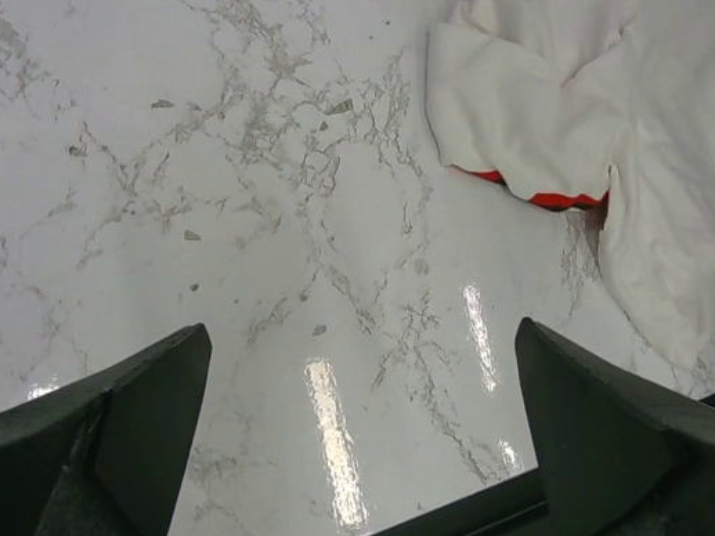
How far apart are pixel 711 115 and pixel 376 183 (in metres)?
0.409

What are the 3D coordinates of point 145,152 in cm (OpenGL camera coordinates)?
(-13.7, 7.5, -35.0)

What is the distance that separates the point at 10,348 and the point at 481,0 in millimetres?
418

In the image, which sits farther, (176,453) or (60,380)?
(60,380)

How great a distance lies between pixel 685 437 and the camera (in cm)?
7.1

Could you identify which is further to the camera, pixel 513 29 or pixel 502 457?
pixel 513 29

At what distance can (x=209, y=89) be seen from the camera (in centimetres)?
37.3

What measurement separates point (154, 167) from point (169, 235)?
0.150ft

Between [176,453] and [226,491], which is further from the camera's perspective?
[226,491]

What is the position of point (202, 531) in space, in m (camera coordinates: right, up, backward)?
(-0.092, -0.156, -0.320)

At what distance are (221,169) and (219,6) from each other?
0.408ft

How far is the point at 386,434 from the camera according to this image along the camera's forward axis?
1.220 feet

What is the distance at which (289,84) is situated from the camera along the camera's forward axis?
396 mm

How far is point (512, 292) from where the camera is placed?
0.431 m

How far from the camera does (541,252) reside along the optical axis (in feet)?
1.473

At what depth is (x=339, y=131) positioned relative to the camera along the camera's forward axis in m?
0.403

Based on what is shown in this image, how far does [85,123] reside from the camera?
0.340 metres
